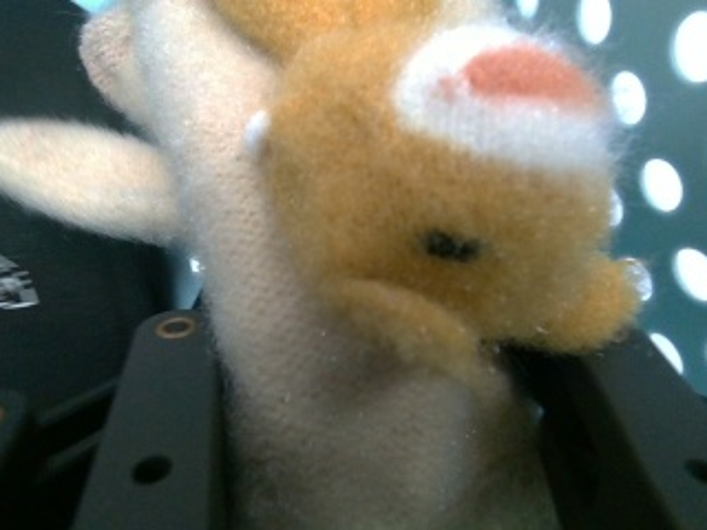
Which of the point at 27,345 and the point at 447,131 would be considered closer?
the point at 447,131

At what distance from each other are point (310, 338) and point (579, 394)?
0.038 m

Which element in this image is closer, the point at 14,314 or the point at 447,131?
the point at 447,131

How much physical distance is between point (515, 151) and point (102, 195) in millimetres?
74

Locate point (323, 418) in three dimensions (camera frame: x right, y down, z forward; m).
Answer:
(-0.004, 0.022, 0.070)

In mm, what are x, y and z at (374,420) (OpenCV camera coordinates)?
(3, 23, 70)

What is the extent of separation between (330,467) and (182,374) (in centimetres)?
2.5

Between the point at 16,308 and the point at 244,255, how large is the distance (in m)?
0.061

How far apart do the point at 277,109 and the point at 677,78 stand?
2.21 inches

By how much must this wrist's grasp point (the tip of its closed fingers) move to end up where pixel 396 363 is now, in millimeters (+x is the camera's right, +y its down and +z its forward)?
(1, 8, -44)

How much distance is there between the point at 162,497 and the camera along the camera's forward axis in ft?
0.162

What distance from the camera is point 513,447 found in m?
0.075

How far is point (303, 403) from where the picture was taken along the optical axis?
0.070 meters

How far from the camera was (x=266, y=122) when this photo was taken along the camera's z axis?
7.0 centimetres

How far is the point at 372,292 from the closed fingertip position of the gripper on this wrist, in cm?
4.7

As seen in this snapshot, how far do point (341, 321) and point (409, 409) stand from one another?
1.6cm

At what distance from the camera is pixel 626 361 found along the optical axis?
70mm

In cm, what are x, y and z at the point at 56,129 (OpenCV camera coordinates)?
(-5.9, -2.7, 9.2)

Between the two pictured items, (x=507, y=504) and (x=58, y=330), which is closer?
(x=507, y=504)

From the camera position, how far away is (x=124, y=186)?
0.088 metres

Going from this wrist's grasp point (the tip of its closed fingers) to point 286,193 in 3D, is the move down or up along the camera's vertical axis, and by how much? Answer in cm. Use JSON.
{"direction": "up", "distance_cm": 1.7}

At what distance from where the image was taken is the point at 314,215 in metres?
0.067

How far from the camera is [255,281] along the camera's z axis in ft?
0.237

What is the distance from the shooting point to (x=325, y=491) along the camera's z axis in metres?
0.070

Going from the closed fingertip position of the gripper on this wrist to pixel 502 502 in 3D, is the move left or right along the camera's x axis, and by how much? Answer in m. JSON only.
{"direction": "right", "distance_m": 0.017}
